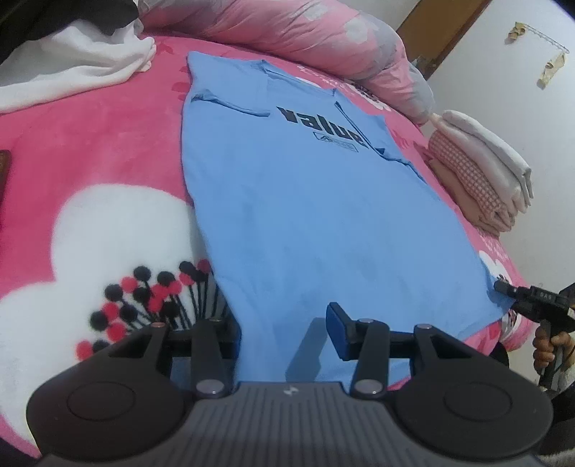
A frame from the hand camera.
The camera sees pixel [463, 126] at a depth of 51.8cm.
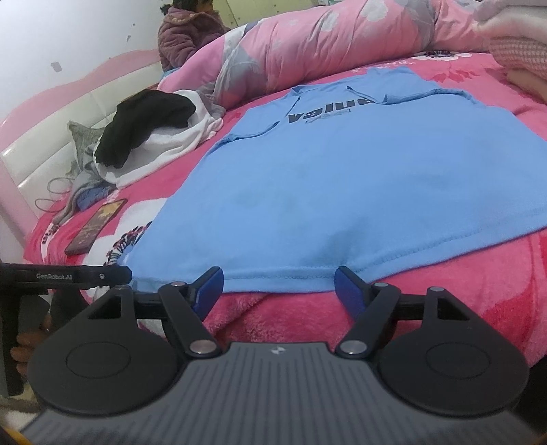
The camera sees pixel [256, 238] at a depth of 20.2cm.
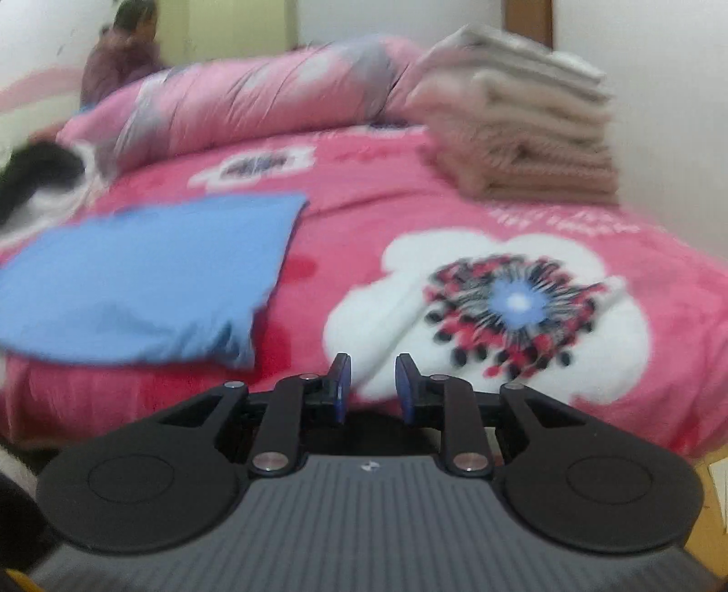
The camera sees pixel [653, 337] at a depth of 17.5cm.
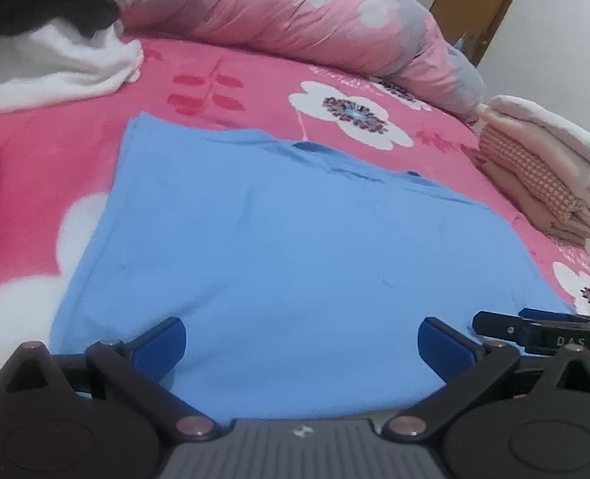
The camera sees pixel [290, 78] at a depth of 62.6cm.
